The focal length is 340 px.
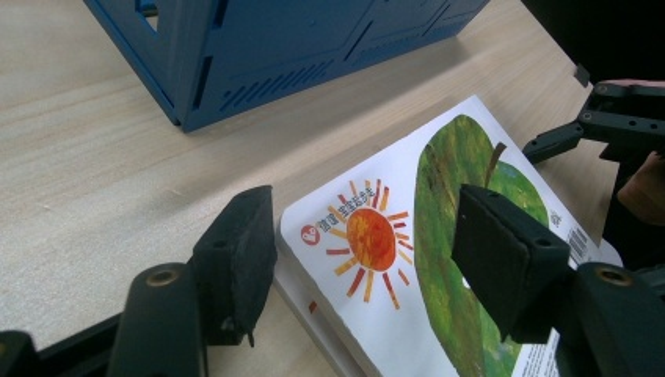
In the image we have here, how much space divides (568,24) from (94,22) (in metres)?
0.559

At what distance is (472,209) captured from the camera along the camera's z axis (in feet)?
0.281

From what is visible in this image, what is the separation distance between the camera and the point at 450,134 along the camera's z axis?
0.183 m

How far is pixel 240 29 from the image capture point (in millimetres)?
96

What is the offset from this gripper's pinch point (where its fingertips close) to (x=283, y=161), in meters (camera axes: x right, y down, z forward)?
(-0.031, -0.018, 0.033)

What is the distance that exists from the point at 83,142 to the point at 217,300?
0.083m

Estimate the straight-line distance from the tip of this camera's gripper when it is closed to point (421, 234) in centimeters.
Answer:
3.0

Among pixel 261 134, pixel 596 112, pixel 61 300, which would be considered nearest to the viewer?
pixel 61 300

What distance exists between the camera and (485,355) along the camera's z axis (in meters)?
0.129

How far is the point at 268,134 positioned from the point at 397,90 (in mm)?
99

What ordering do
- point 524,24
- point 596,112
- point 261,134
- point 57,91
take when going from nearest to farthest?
point 57,91, point 261,134, point 596,112, point 524,24

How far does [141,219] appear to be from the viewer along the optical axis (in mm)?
108

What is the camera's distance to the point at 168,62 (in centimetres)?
11.1

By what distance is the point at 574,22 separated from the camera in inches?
18.13

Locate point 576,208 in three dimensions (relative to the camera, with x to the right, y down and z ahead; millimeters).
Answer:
(186, 15, 255)

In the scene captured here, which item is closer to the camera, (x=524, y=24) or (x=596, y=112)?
(x=596, y=112)

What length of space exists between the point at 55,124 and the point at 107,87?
0.073ft

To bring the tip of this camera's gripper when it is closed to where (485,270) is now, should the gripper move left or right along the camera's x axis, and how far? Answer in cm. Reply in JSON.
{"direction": "right", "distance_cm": 2.5}

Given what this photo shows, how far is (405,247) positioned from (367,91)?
0.108 metres

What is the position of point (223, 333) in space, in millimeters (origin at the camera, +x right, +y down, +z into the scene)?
(-21, 28, 65)

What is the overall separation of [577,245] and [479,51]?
0.607 ft

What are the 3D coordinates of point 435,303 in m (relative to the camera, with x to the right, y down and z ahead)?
(0.034, 0.038, 0.112)

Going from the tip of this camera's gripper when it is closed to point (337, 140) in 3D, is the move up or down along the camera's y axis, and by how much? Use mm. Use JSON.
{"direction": "up", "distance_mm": 30}

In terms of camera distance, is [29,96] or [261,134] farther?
[261,134]

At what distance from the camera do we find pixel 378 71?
20.9cm

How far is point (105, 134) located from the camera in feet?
0.376

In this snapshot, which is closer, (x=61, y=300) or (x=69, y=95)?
(x=61, y=300)
